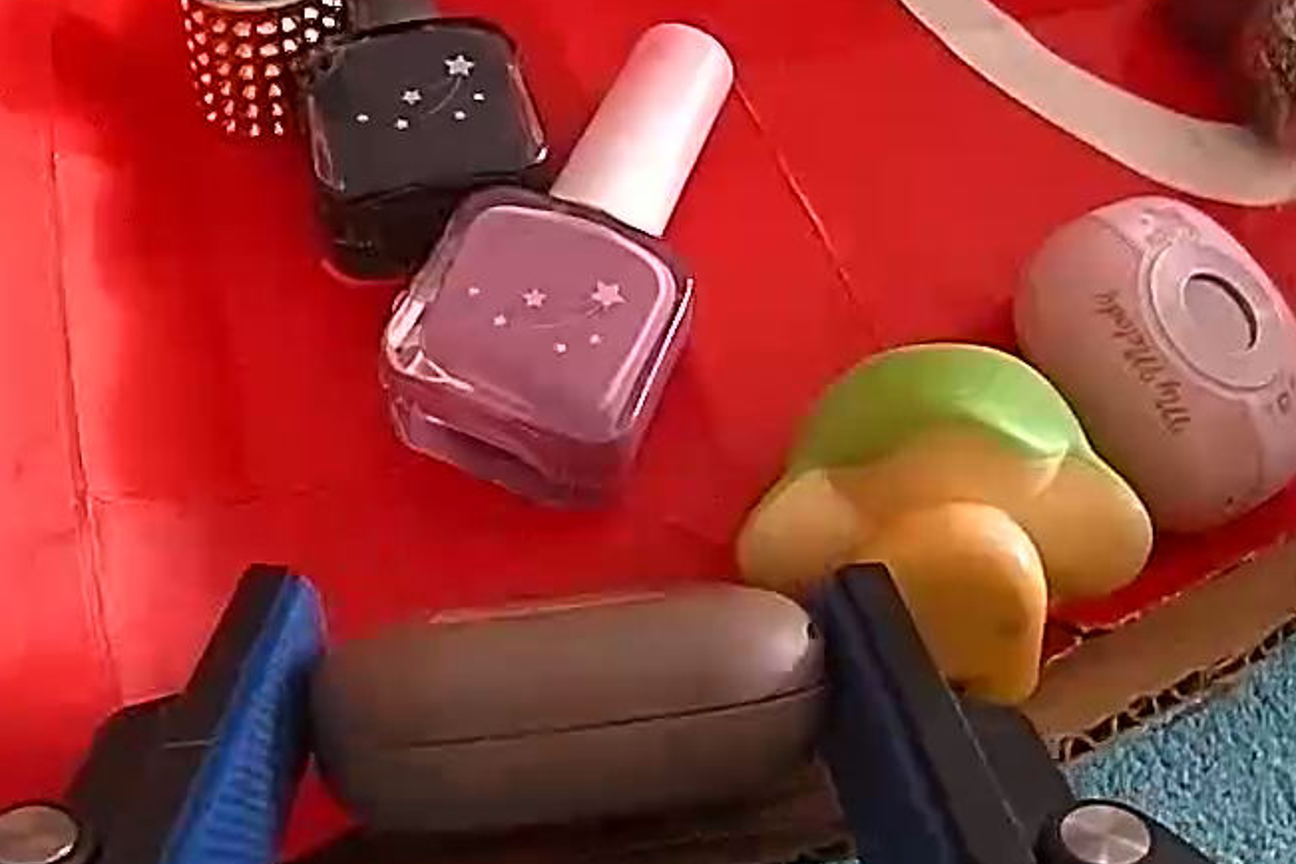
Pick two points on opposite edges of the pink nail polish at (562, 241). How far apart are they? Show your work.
Physical span ≈ 3.2 cm
Edges: (470, 199), (689, 299)
Span in the image = √((689 − 470)² + (299 − 199)²) = 241 px
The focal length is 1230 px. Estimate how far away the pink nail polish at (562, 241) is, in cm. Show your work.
Distance = focal length × physical span / span in the image = 1230 × 3.2 / 241 = 16.3 cm
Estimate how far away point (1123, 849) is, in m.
0.07
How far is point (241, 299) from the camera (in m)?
0.18
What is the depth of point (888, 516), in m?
0.13
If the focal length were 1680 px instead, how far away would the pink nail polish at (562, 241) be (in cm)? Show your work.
Distance = focal length × physical span / span in the image = 1680 × 3.2 / 241 = 22.3 cm
